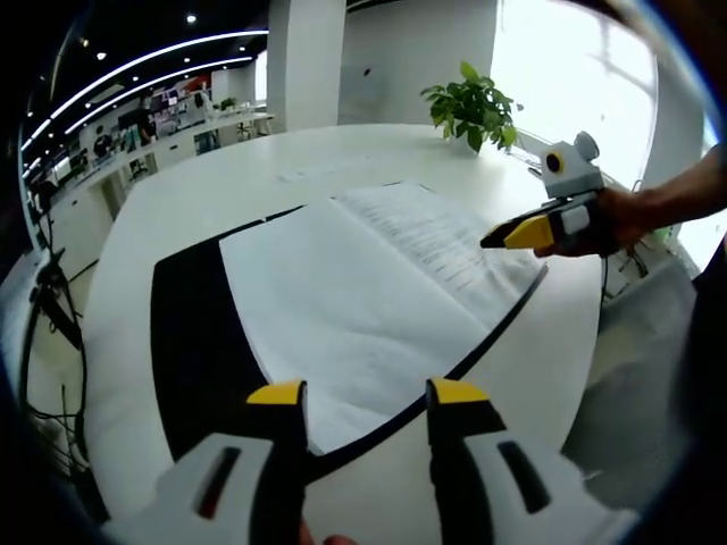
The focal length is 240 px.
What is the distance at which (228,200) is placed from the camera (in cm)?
38.0

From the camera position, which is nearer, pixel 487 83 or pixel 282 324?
pixel 282 324

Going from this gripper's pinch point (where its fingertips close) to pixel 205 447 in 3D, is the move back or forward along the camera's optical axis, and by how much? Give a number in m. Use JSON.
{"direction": "back", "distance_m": 0.069}

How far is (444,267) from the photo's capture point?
10.27 inches

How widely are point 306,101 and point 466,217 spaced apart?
275.1 centimetres

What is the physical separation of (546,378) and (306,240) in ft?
1.03

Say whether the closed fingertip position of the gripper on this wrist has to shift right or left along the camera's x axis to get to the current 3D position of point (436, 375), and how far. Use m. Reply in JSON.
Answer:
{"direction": "right", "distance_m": 0.052}

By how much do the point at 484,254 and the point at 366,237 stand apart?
15.4 cm

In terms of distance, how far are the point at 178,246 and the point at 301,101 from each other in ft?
8.90

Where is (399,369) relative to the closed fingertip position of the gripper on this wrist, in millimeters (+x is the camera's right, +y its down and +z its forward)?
(22, 17, 59)

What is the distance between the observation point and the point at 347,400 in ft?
0.51

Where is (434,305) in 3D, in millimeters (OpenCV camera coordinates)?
(65, 32, 220)

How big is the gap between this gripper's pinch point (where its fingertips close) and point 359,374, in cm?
5.9

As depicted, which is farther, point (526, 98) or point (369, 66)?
point (369, 66)

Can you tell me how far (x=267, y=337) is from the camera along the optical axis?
18.9 centimetres

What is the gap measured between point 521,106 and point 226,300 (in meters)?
1.11

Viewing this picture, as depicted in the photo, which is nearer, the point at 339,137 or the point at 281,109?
the point at 339,137

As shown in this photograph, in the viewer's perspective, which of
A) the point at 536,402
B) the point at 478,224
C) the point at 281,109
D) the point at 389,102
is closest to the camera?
the point at 536,402

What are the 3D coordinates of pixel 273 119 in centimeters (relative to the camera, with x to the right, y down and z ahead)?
(-114.5, -188.3, 235.1)

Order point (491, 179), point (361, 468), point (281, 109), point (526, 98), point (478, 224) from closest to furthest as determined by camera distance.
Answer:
point (361, 468) < point (478, 224) < point (491, 179) < point (526, 98) < point (281, 109)

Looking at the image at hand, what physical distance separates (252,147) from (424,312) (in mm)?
822

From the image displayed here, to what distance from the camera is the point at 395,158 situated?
60.0cm

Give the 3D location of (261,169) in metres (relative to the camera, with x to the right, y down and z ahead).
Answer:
(-0.251, -0.248, 0.501)

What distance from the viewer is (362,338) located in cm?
19.3

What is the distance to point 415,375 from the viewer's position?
0.561 feet

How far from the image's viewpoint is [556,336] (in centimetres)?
20.1

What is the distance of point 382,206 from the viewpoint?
14.05 inches
